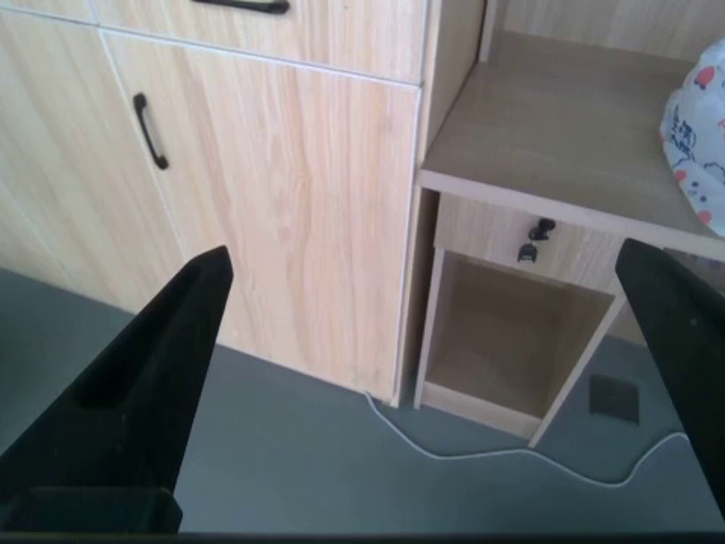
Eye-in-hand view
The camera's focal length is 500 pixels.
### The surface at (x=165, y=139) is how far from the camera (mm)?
roughly 724mm

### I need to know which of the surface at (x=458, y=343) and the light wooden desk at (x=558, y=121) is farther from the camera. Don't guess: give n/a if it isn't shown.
the surface at (x=458, y=343)

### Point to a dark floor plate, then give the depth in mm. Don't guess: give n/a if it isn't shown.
(x=613, y=399), 1059mm

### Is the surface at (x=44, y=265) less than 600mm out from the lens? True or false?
false

